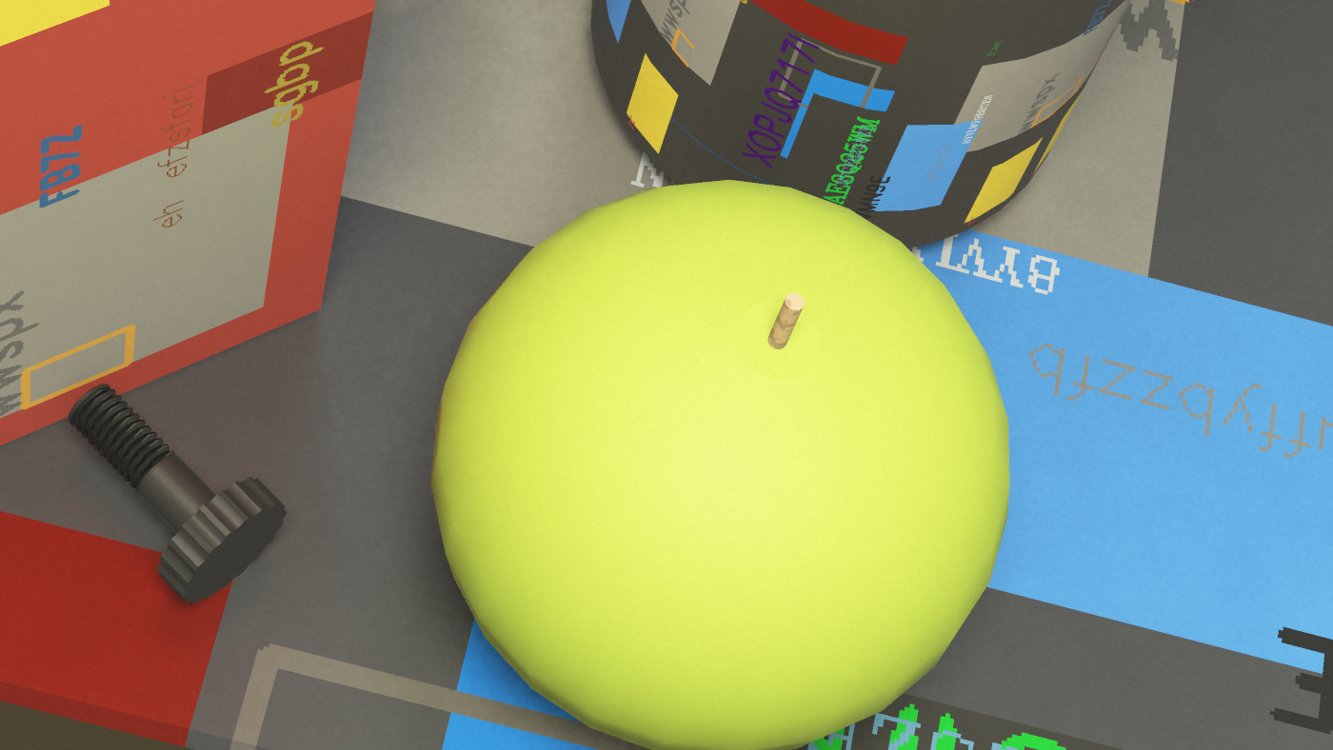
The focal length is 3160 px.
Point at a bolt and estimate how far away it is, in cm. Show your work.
Pixel: (181, 499)
Edge pixels: (83, 396), (247, 566)
Size in pixels = √((247 - 83)² + (566 - 396)²) = 236 px
Real size ≈ 3.3 cm
Distance = focal length × real size / size in pixels = 3160 × 3.3 / 236 = 44.2 cm
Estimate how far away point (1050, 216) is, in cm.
50.6
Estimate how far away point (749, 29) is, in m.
0.449
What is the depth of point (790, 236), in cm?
41.2
